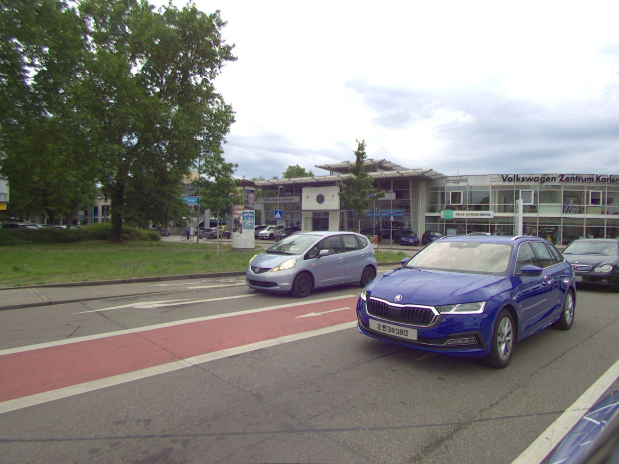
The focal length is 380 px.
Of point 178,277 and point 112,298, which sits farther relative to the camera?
point 178,277

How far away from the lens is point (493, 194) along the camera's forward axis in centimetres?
4130

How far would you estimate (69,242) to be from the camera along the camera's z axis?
2714 cm

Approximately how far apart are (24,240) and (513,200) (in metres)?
46.7

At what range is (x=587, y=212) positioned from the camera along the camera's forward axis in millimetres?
39608

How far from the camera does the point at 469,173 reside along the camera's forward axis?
136 feet

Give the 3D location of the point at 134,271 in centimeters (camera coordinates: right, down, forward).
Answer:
(-547, 118, 1171)

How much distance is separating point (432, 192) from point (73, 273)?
38834 millimetres

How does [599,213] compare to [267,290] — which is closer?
[267,290]

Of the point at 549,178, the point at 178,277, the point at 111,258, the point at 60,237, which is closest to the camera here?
the point at 178,277

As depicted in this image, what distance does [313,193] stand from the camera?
4785 cm

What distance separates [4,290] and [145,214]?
2018 centimetres

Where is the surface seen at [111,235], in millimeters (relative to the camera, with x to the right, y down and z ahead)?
(-14986, 237, 28245)

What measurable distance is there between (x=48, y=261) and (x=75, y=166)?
7707 mm

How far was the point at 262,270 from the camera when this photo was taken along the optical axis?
8.74 m

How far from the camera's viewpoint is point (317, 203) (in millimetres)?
47564

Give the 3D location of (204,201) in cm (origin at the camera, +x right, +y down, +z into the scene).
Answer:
(-452, -125, 1622)

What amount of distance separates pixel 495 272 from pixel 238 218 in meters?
18.9

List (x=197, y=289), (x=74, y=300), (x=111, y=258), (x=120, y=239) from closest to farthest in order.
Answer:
(x=74, y=300) → (x=197, y=289) → (x=111, y=258) → (x=120, y=239)

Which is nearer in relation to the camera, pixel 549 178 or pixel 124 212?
pixel 124 212

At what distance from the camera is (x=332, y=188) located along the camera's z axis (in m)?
46.2

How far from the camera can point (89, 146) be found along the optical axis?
22.7 m

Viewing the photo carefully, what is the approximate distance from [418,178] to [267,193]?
67.2ft
